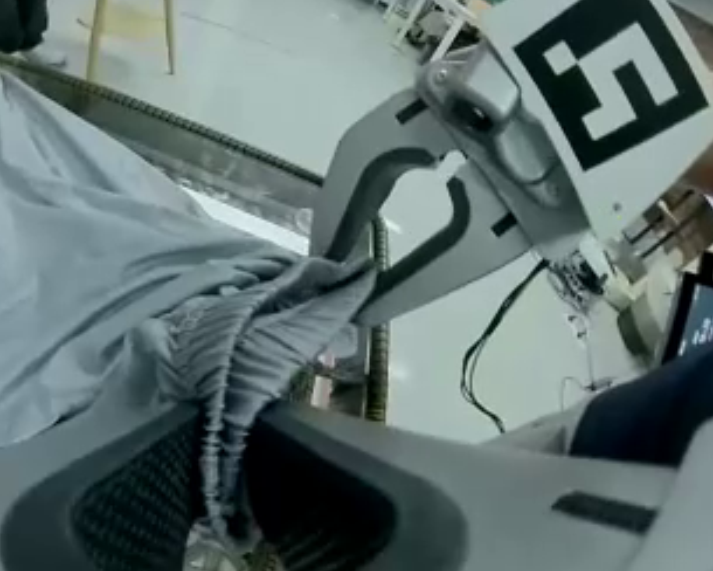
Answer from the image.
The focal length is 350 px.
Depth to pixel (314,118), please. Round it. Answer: 169 centimetres
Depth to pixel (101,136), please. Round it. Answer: 20 centimetres
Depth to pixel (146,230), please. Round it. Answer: 19 centimetres
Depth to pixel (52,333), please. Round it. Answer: 13 centimetres
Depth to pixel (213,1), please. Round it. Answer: 201 centimetres
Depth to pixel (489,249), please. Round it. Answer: 17 centimetres
